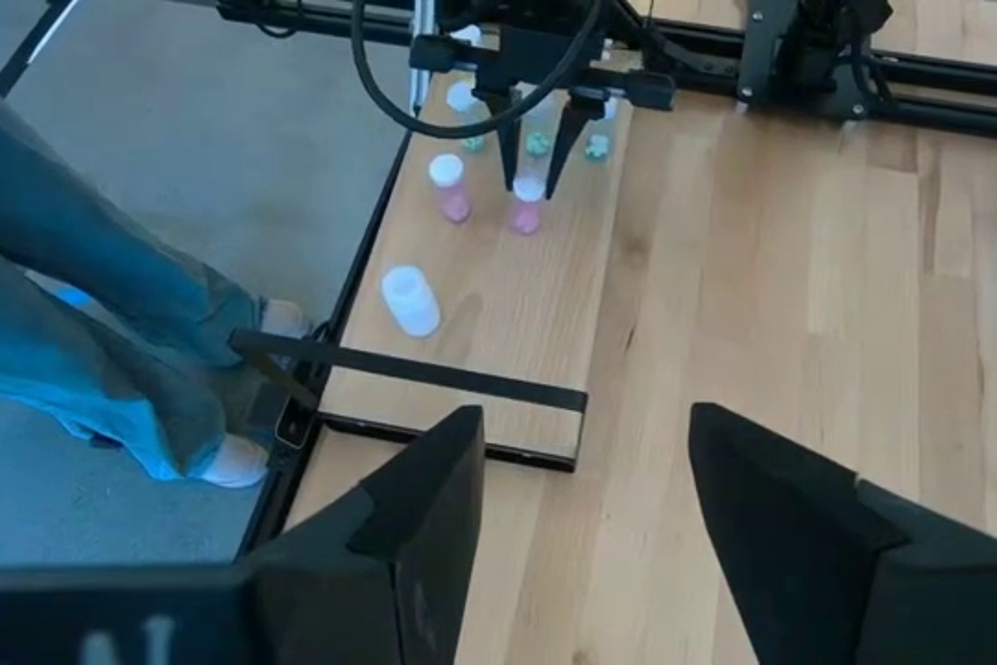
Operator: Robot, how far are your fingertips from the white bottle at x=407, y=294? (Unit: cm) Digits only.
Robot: 33.2
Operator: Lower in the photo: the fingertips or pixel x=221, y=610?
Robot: Pixel x=221, y=610.
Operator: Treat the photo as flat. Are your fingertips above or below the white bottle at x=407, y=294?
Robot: Below.
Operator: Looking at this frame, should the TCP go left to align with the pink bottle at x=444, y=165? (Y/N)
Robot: Y.
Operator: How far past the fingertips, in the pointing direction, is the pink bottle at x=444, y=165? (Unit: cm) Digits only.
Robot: 38.1
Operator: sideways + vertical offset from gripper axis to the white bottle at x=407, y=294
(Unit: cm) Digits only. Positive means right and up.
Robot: [-10.5, -7.1]
